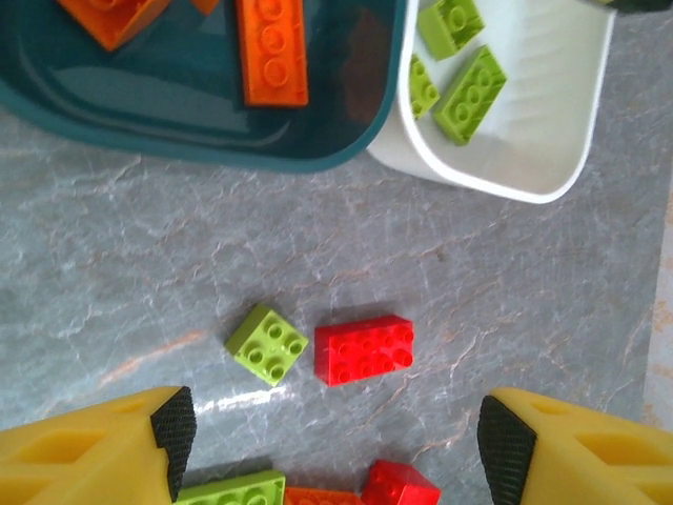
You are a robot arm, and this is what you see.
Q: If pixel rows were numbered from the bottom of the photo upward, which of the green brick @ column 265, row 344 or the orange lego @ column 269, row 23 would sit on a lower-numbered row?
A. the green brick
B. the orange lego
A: A.
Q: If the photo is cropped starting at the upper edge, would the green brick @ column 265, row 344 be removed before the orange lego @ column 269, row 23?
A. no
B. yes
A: A.
